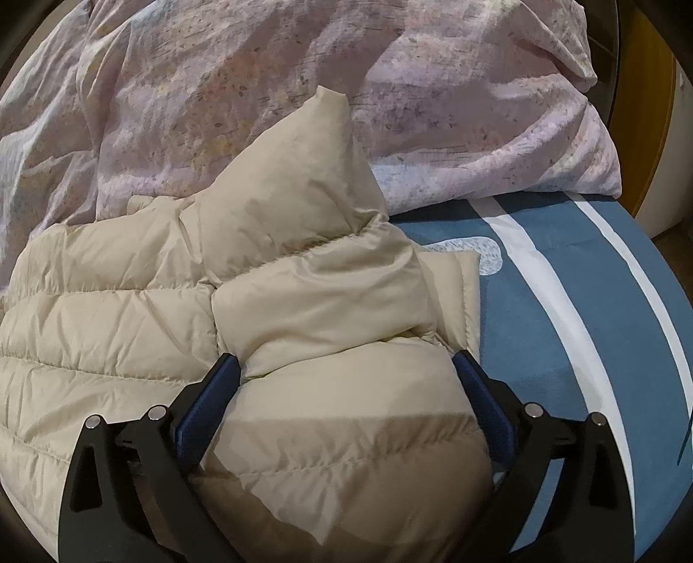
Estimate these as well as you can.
From the lens, pixel (532, 197) is about 19.0 centimeters away.
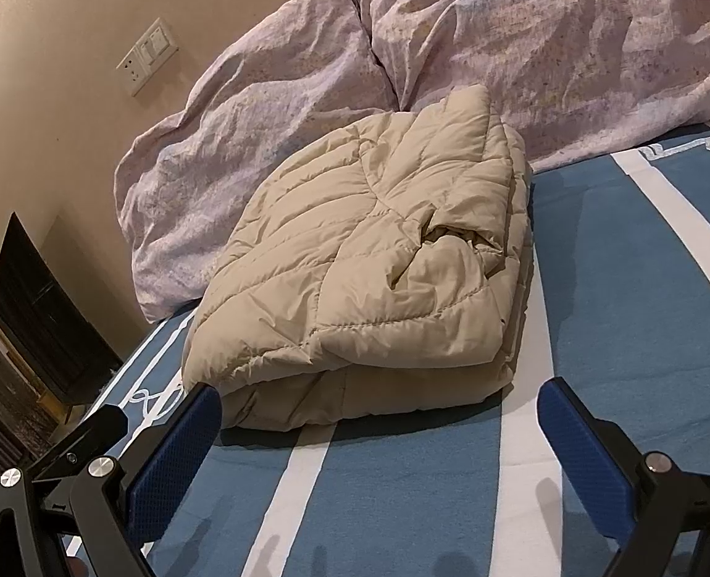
From the lens, pixel (497, 559) is about 11.2 centimeters away.
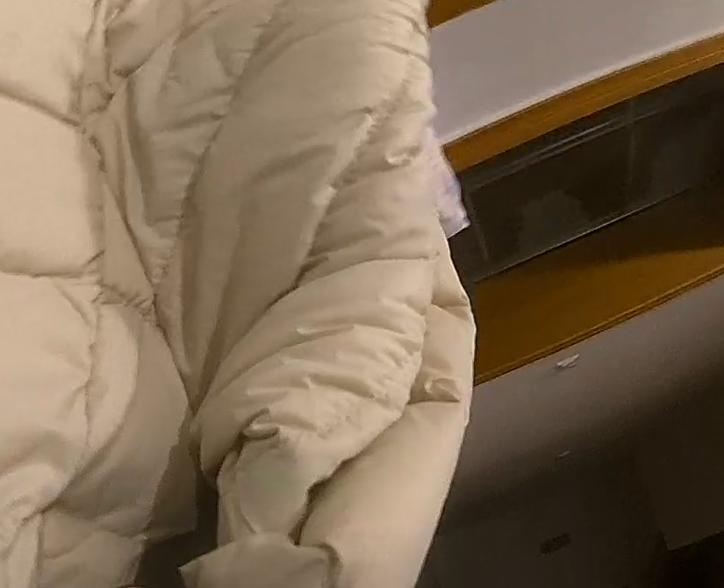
From the lens, pixel (510, 563) is about 392.1 centimeters away.
